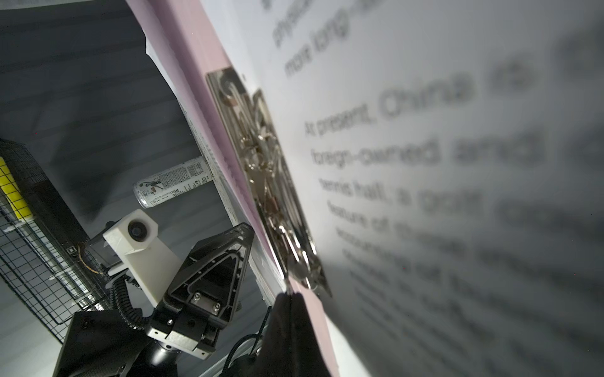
> Checking: how far is the can at <173, 182> from my camera right now, in millimetres?
433
> Give me the depth of the surface at <55, 34>. Give it in millimetres.
420
> In this picture, how far from the camera is the surface at <230, 302>, in millimetres?
205
> the surface at <46, 350> further from lens than the surface at <122, 355>
Yes
> Depth to the surface at <55, 117>, please. Give it in millimetres.
441
